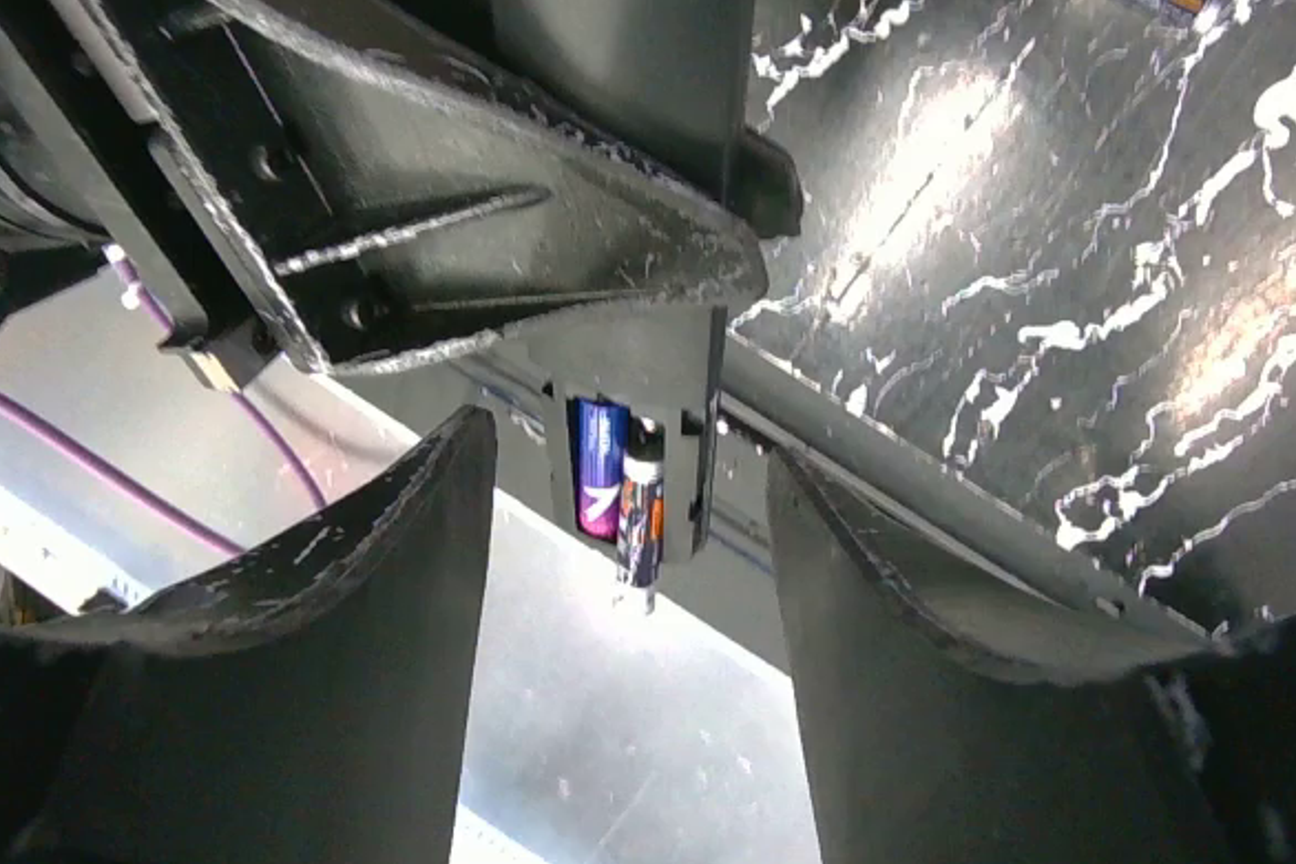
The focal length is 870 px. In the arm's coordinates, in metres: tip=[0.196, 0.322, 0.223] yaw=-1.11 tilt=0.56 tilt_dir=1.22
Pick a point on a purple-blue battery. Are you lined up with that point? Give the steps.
Purple-blue battery: pixel (600, 420)
Going straight down, the gripper lands at: (671, 411)
Error right in the image ≈ -0.017 m
Error up in the image ≈ -0.006 m
Image right, in the arm's axes = (cos(yaw), sin(yaw)) = (cos(-1.11), sin(-1.11)) = (0.445, -0.896)
Image up, in the arm's axes = (-sin(yaw), cos(yaw)) = (0.896, 0.445)
Move = error right * image right + error up * image up = -0.017 * (0.445, -0.896) + (-0.006) * (0.896, 0.445) = (-0.013, 0.013) m
Goal = tip + move = (0.196, 0.322) + (-0.013, 0.013) = (0.183, 0.335) m
Distance to move = sqrt((-0.013)^2 + 0.013^2) = 0.018 m
Lined up (within 0.02 m)? 0.018 < 0.02, so yes
